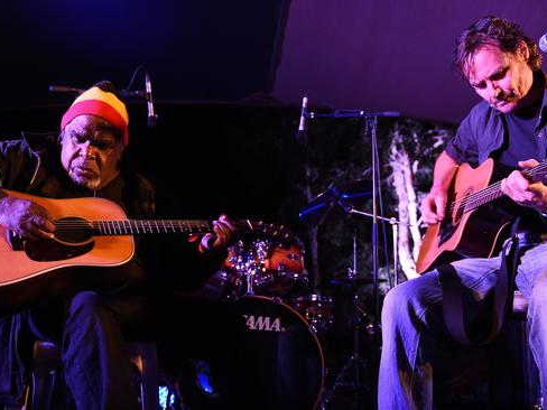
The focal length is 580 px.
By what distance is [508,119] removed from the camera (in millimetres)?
2939

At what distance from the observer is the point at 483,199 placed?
2826mm

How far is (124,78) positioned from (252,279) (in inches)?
110

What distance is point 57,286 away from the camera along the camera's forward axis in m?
2.78

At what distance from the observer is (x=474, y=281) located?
2.81 m

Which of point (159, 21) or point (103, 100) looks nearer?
point (103, 100)

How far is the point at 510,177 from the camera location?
2467mm

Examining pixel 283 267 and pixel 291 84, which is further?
pixel 291 84

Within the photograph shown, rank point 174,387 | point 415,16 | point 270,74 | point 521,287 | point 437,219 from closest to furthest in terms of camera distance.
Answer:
1. point 521,287
2. point 437,219
3. point 174,387
4. point 415,16
5. point 270,74

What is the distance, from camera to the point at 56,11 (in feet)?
17.0

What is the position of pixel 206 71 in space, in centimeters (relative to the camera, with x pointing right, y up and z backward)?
(-71, 143, -621)

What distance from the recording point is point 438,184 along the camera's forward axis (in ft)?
10.9

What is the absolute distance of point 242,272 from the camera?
4.58 metres

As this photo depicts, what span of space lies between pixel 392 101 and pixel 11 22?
3.84 m

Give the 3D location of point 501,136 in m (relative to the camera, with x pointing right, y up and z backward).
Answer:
(1.15, 0.35, -2.94)

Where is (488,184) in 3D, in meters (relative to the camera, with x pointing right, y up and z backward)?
(1.04, 0.10, -2.84)

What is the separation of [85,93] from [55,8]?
80.4 inches

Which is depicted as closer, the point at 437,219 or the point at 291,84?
the point at 437,219

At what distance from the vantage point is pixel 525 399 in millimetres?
4840

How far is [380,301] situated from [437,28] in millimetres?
3502

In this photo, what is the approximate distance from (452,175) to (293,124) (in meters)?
4.98

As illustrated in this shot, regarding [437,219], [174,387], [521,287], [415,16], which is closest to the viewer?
[521,287]

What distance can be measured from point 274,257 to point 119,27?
2.65 m
